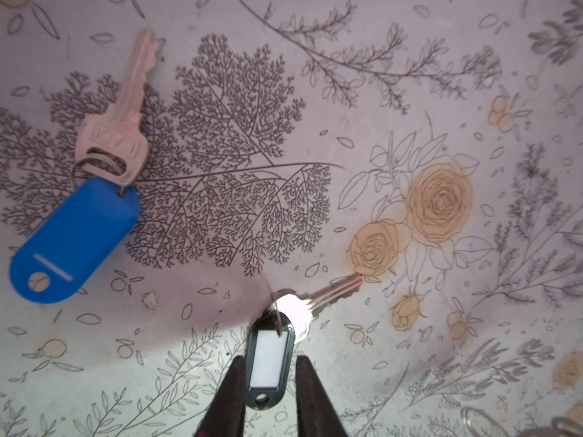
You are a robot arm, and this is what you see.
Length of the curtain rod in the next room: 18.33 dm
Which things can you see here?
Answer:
Two keys, a blue tag, a dark-rimmed tag with a white label, dark gripper fingers, some curved metal wire and a floral-patterned surface.
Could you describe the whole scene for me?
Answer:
Two keys, each attached to a plastic tag, lie on a pale surface printed with branches, leaves and orange-tinted flowers. One tag is solid blue, while the other has a dark rim around a white label. Dark gripper fingers reach in from the bottom edge, and some curved metal wire shows in the lower right corner.
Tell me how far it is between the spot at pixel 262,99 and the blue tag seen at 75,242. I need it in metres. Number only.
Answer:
0.087
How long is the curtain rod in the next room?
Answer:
18.33 dm
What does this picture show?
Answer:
It shows two tagged keys lying on a floral-patterned surface, with a gripper's dark fingers at the bottom edge.
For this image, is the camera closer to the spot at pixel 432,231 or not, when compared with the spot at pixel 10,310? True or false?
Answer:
false
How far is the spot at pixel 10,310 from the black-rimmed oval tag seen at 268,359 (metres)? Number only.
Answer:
0.107
